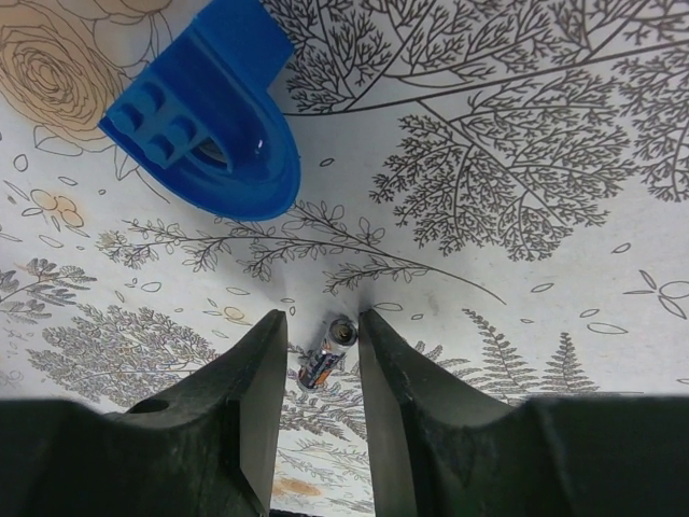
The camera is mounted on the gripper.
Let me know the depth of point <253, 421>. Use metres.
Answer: 0.083 metres or so.
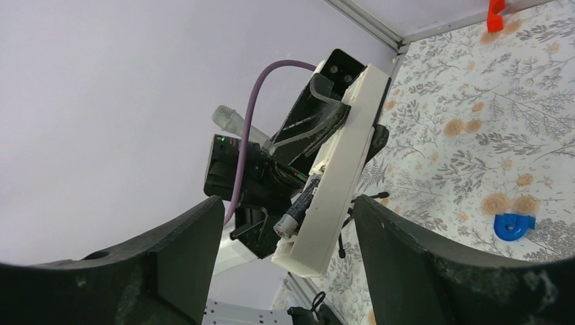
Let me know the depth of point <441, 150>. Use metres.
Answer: 0.582 metres or so.
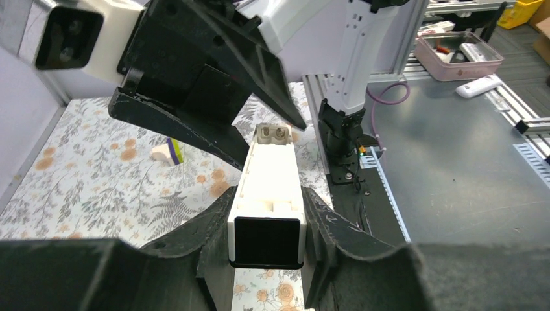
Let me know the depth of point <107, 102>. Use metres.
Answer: 0.823 metres or so.
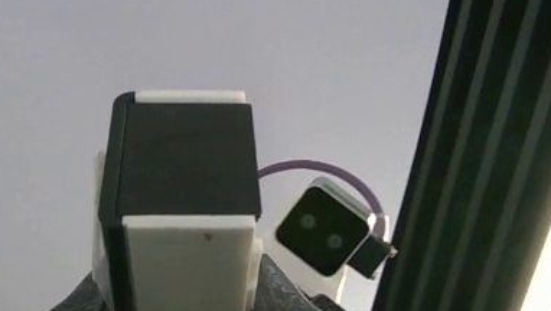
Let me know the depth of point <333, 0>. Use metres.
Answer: 0.816 metres or so.
